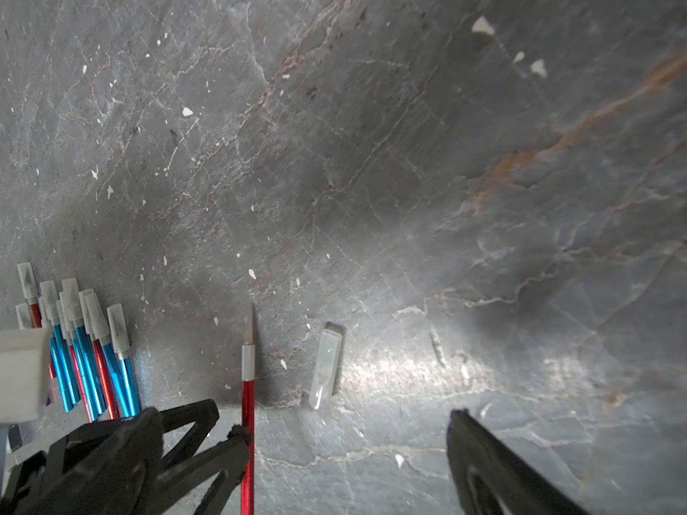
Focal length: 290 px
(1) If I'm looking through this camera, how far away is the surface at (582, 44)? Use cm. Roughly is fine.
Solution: Around 11 centimetres.
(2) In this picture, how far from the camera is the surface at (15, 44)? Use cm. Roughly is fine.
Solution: The camera is 24 centimetres from the surface at (15, 44).
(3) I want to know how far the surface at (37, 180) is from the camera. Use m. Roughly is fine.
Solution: It's about 0.27 metres away.
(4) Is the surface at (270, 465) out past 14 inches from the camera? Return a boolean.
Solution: False
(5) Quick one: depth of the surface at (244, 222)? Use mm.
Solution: 172 millimetres.
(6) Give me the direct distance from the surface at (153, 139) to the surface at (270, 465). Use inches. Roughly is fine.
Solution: Looks like 9 inches.
